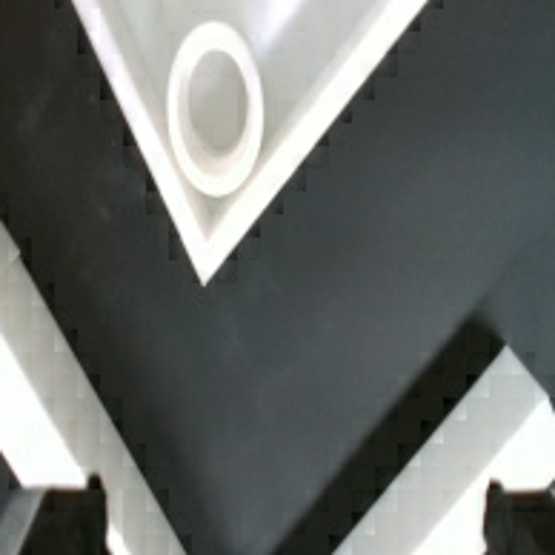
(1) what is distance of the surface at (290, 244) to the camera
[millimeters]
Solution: 191 mm
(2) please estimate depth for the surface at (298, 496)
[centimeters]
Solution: 21 cm
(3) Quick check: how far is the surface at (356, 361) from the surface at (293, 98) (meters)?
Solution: 0.07 m
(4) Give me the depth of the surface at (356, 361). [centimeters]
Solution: 20 cm
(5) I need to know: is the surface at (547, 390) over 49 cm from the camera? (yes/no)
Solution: no
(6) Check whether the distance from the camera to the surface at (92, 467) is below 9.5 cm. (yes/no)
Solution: no
